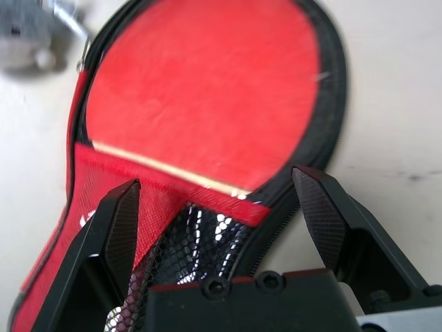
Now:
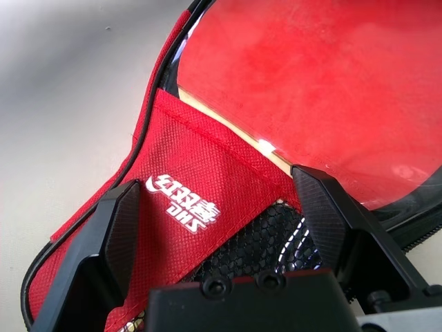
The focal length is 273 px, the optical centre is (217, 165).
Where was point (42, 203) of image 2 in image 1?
[9, 265]
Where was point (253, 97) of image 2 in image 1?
[161, 125]
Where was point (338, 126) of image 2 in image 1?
[234, 129]
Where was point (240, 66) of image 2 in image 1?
[147, 102]
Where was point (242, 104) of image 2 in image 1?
[154, 133]
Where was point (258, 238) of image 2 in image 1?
[188, 240]
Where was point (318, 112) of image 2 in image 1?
[217, 122]
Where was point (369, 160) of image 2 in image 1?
[264, 150]
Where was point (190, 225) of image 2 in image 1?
hidden
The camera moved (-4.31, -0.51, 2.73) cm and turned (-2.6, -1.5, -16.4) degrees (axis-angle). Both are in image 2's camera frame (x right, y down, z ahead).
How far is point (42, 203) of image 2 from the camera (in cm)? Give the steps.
Same point in image 1: (9, 265)
Lens distortion: small
Corrected for the turn = (9, 265) rotated by (2.6, 1.5, 16.4) degrees = (5, 190)
Disparity in x = 5 − 42 = -37 px
Pixels from centre = 5 − 217 = -212 px
Depth = (focal length × move right − pixels from centre × move ahead) / disparity = (273 × (-4.31) − (-212) × 2.73) / (-37) = (-1176.63 − (-578.76)) / (-37) = -597.87 / (-37) = 16.2 cm
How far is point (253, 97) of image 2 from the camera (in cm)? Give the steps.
Same point in image 1: (161, 125)
Lens distortion: small
Corrected for the turn = (161, 125) rotated by (2.6, 1.5, 16.4) degrees = (183, 99)
Disparity in x = 183 − 253 = -70 px
Pixels from centre = 183 − 217 = -34 px
Depth = (focal length × move right − pixels from centre × move ahead) / disparity = (273 × (-4.31) − (-34) × 2.73) / (-70) = (-1176.63 − (-92.82)) / (-70) = -1083.81 / (-70) = 15.5 cm
